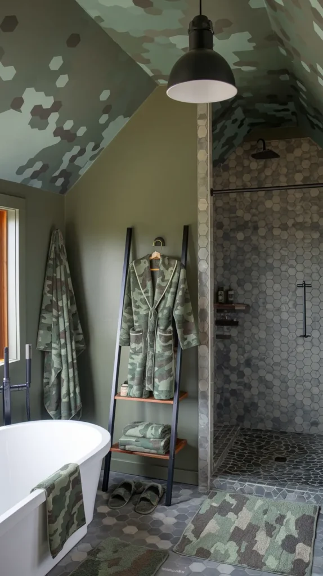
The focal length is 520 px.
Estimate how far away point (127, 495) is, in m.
3.671
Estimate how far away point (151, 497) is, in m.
3.607
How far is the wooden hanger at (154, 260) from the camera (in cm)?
391.6
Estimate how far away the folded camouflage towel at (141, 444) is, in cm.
370.9
